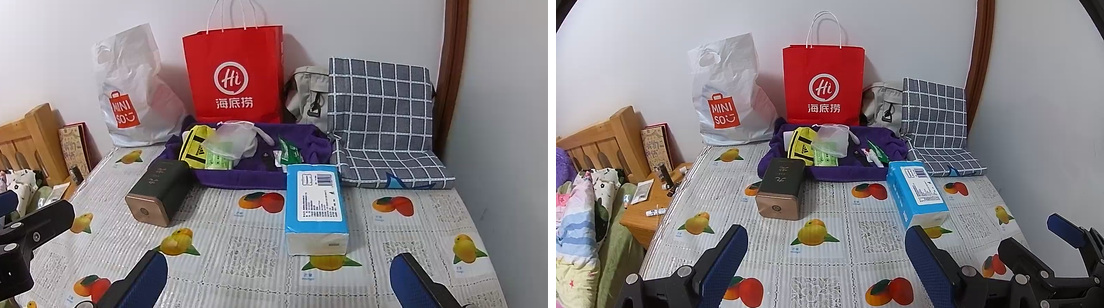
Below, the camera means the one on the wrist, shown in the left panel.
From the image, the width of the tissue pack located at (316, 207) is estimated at 9.0 cm.
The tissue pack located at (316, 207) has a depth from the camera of 38.4 cm.
